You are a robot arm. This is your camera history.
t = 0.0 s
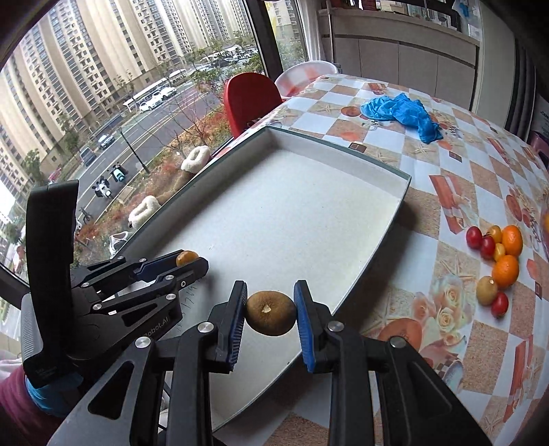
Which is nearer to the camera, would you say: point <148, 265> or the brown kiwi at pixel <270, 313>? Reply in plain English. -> The brown kiwi at pixel <270, 313> sits closer.
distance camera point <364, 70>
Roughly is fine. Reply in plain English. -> The camera is 106 cm from point <364, 70>.
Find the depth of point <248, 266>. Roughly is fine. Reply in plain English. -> It's about 19 cm away.
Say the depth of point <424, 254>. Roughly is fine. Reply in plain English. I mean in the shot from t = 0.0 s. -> Estimated at 16 cm.
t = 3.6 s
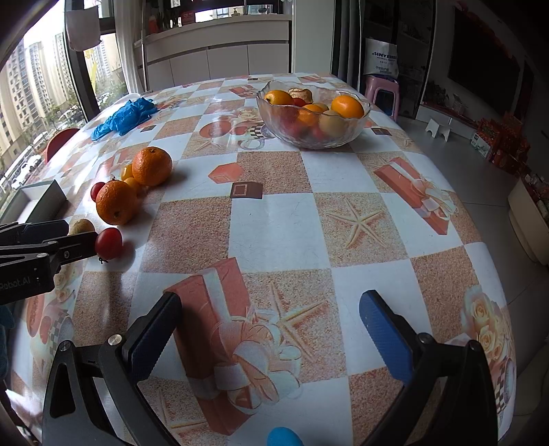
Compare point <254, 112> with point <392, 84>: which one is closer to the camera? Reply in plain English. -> It looks like point <254, 112> is nearer.
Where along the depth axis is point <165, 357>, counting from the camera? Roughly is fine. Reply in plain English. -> Looks like 9 cm.
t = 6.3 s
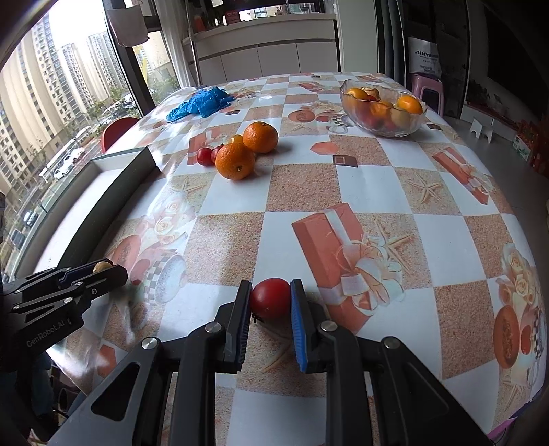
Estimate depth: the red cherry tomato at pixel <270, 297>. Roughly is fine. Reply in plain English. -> Looks like 10 cm.
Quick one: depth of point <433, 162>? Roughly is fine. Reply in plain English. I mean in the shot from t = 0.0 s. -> It's about 22 cm away.
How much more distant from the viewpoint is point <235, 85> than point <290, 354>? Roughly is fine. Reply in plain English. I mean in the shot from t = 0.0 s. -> That's about 60 cm.
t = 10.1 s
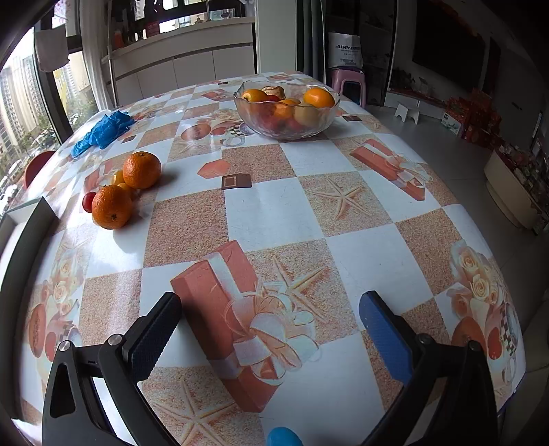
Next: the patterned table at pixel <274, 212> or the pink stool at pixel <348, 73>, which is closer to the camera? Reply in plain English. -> The patterned table is closer.
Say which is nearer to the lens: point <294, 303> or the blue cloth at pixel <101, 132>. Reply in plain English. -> Point <294, 303> sits closer.
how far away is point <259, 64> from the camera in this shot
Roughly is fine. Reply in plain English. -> Roughly 108 cm.
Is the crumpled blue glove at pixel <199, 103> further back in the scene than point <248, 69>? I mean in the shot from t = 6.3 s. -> No.
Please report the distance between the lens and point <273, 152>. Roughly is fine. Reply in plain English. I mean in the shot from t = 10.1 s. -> Maybe 20 cm.
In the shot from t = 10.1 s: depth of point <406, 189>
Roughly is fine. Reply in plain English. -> Looks like 17 cm.
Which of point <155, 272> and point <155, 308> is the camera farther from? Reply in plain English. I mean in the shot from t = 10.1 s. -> Point <155, 272>, I'd say.
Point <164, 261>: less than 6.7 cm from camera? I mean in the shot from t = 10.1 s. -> No.
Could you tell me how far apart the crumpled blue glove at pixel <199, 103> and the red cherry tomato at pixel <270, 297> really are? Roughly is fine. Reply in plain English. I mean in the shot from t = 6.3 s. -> Roughly 40 cm in a straight line.
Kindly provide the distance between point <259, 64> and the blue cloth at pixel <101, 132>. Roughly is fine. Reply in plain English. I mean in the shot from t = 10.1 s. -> Roughly 129 cm in a straight line.
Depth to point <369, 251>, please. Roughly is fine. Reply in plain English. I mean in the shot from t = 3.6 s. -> Roughly 13 cm.
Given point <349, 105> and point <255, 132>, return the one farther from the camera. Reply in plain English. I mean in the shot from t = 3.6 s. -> The farther one is point <255, 132>.
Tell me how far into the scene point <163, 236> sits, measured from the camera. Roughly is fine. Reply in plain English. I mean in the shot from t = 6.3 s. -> Approximately 18 cm.
